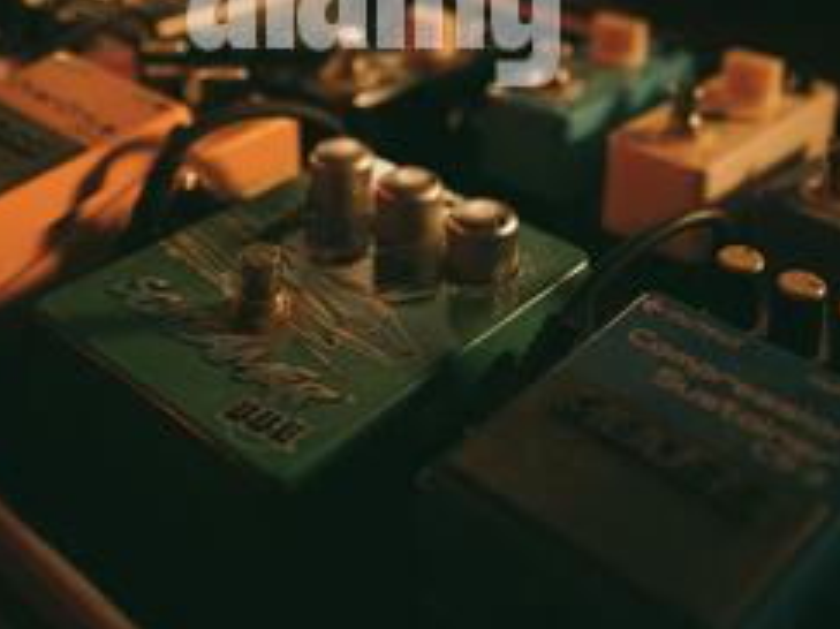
The z-distance from the camera to the cream colored pedal at (713,139) is 69.1 centimeters.
In real life, the green guitar pedal at (285,368) is about 14.4 centimeters long.
A gripper closing on the green guitar pedal at (285,368) needs an opening of about 9.7 centimeters.
